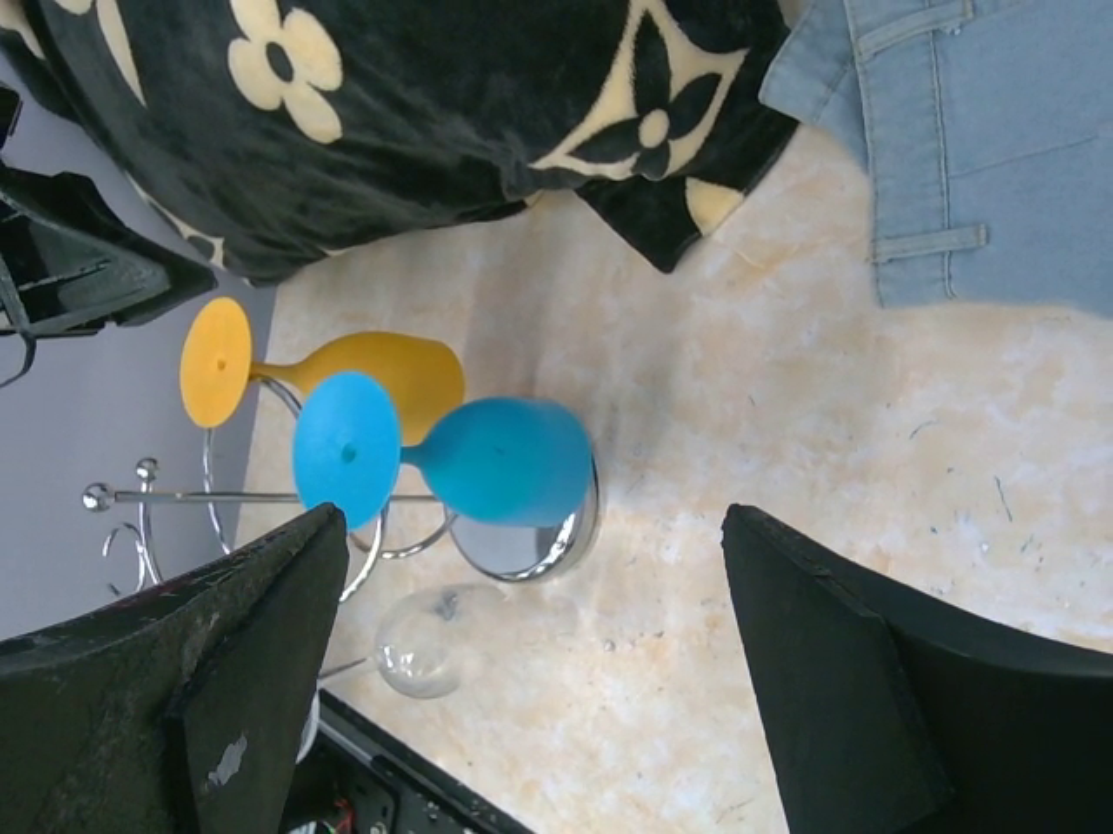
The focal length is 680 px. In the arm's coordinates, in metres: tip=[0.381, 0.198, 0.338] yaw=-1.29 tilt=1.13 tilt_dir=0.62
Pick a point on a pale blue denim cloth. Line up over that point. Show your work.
Pale blue denim cloth: pixel (971, 105)
Spot straight below the gripper: (850, 524)
Gap right in the picture ≈ 0.083 m
Gap up in the picture ≈ 0.225 m
Picture right, in the arm's axes = (cos(yaw), sin(yaw)) = (cos(-1.29), sin(-1.29)) = (0.277, -0.961)
Picture up, in the arm's axes = (-sin(yaw), cos(yaw)) = (0.961, 0.277)
Move = gap right × picture right + gap up × picture up = 0.083 × (0.277, -0.961) + 0.225 × (0.961, 0.277) = (0.239, -0.017) m
New position = tip + move = (0.381, 0.198) + (0.239, -0.017) = (0.620, 0.181) m
Length of the move = √(0.239² + (-0.017)²) = 0.240 m
Lined up before moving (within 0.02 m)? 0.240 ≥ 0.02, so no
